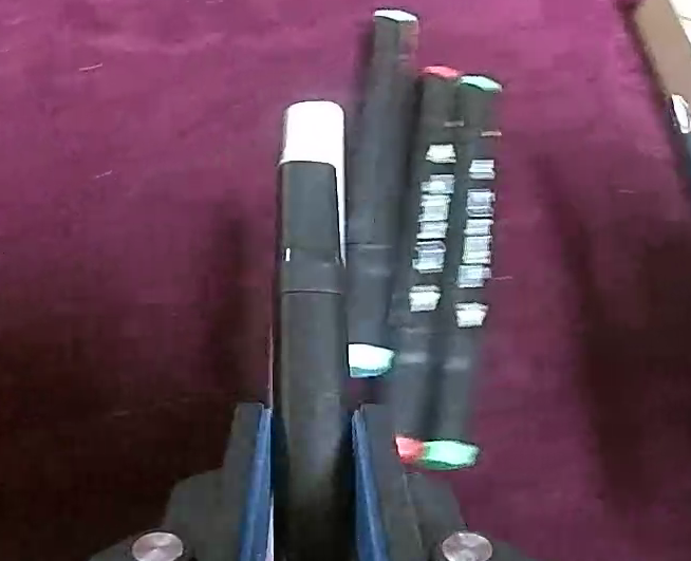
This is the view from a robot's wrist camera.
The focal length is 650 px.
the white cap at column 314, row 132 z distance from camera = 6.0in
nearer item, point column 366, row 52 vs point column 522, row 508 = point column 522, row 508
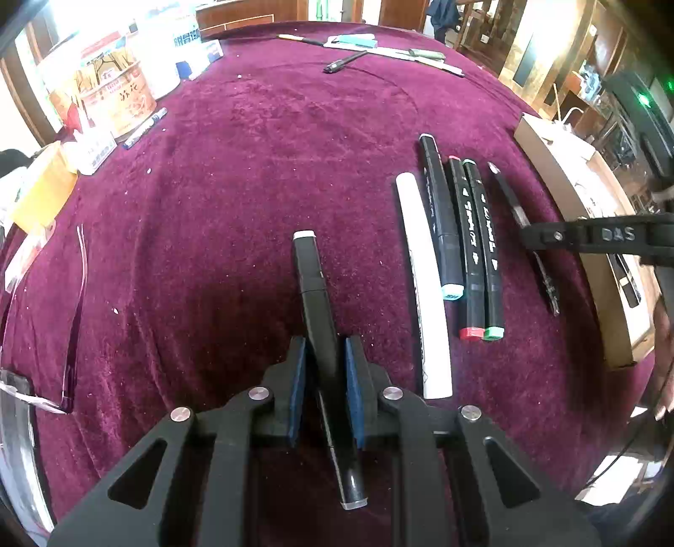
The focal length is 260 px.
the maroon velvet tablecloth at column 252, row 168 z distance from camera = 7.0in
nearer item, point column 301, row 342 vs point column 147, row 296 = point column 301, row 342
